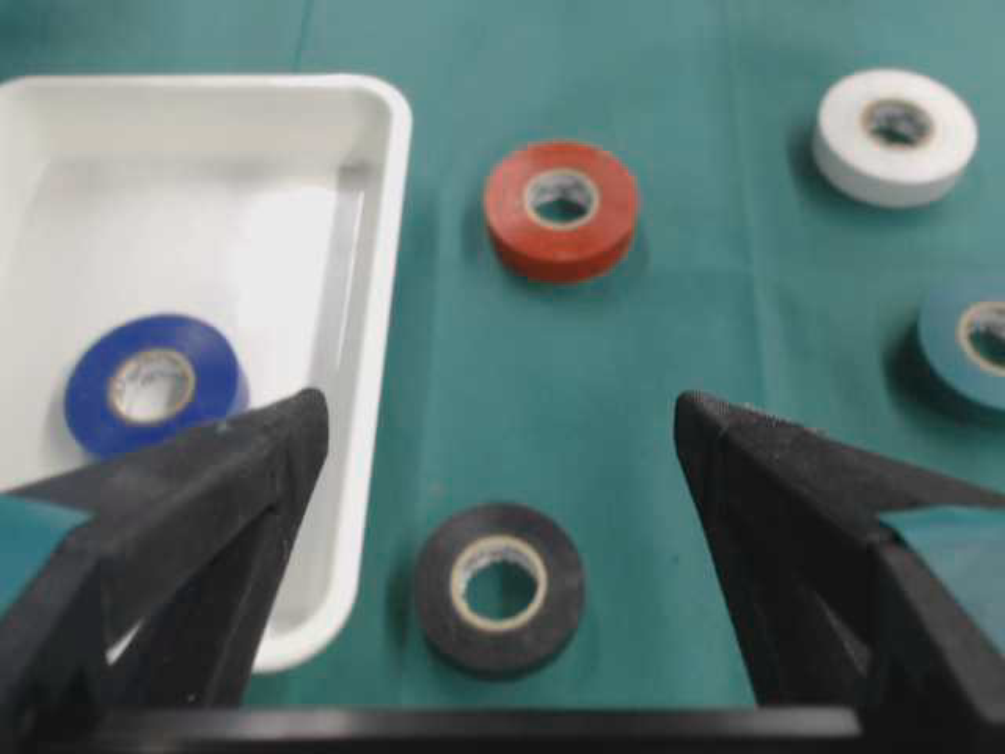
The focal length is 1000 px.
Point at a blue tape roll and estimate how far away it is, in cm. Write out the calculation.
Position in the image: (162, 376)
Edge pixels: (65, 412), (231, 349)
Size in pixels = √((231 - 65)² + (412 - 349)²) = 178 px
Real size ≈ 7.4 cm
Distance = focal length · real size / size in pixels = 1000 · 7.4 / 178 = 41.6 cm
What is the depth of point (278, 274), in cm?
48.4
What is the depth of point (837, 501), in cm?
10.8
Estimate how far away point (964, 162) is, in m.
0.479
